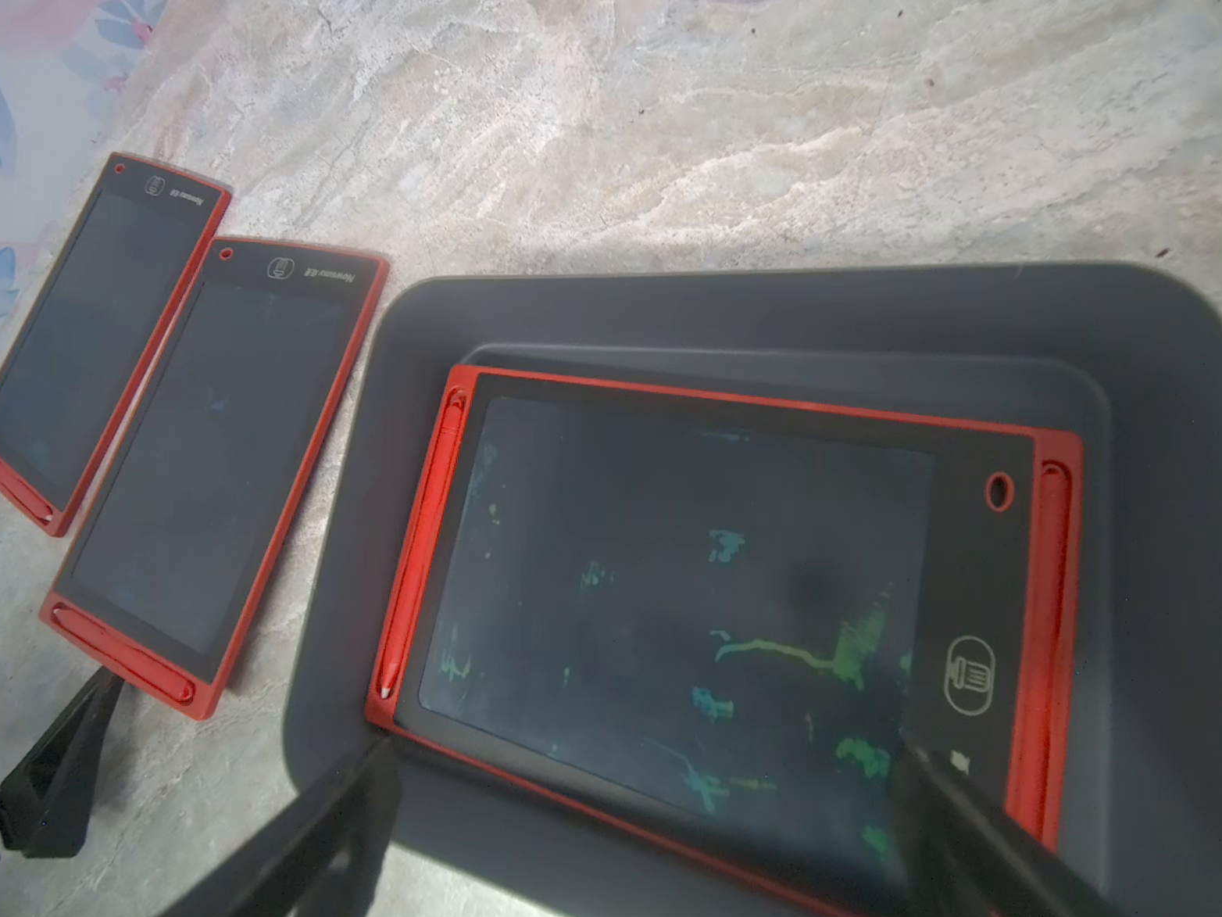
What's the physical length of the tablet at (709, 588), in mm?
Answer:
237 millimetres
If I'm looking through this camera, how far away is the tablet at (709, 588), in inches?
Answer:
7.0 inches
